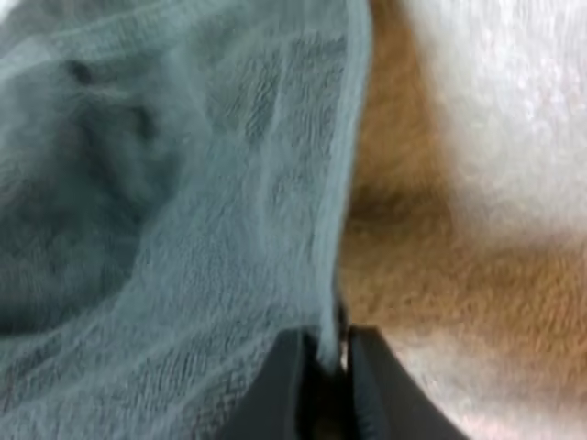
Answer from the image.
Question: What is the distance between the camera and the point at (524, 163)? I need it in m. Tell me briefly.
Answer: Roughly 0.21 meters from the viewpoint.

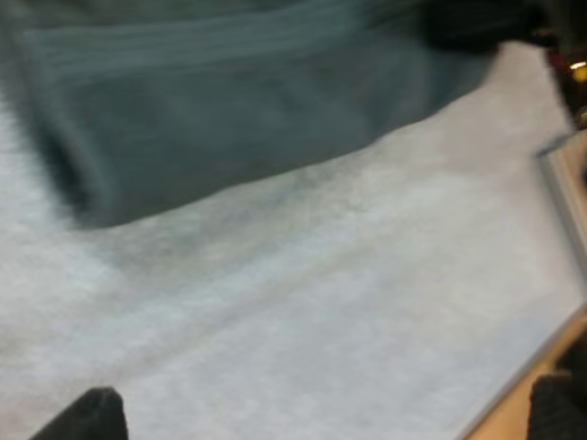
Question: What is the distance between the camera and the towel at (238, 85)? I need it in m. Tell me briefly.
Answer: Roughly 0.36 meters from the viewpoint.

